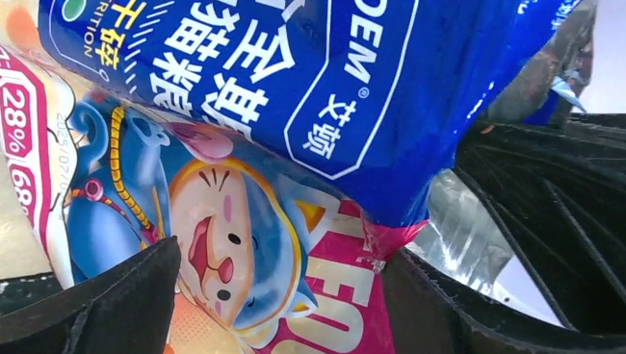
1. How far off is the spot at 584,259 from whoever took this picture? Reply in plain English.
Maybe 11.8 cm.
2. I'd like the distance from the camera to the spot at 321,253. Reply in plain English.
Approximately 14.8 cm.
3. the camera and the spot at 142,240 less than 8 cm apart? (yes/no)
No.
4. Find the depth of the spot at 422,45. Reply in plain English.
The camera is 10.0 cm from the spot at 422,45.
5. How far is the spot at 142,240 to the spot at 321,253? Reply in plain English.
9.1 cm
6. Determine the distance from the spot at 163,279 to the spot at 539,139. Reply in plain English.
Just about 11.5 cm.
7. Is the camera more than 5.8 cm away from the spot at 163,279? (yes/no)
Yes.
8. Compute the norm of the vector from the spot at 422,45 to the spot at 584,259. Reply in plain English.
Around 7.6 cm.
